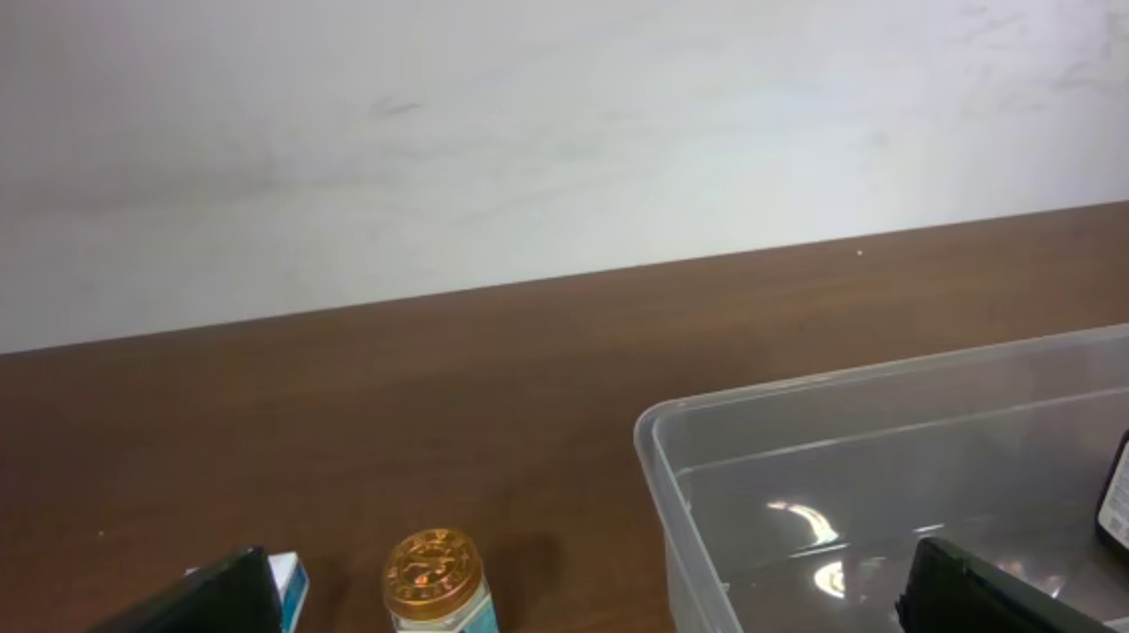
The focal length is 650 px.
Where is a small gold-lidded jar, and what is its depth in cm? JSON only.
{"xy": [438, 596], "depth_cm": 24.7}
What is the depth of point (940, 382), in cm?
27.8
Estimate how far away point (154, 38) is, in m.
0.485
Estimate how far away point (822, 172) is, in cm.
63.4
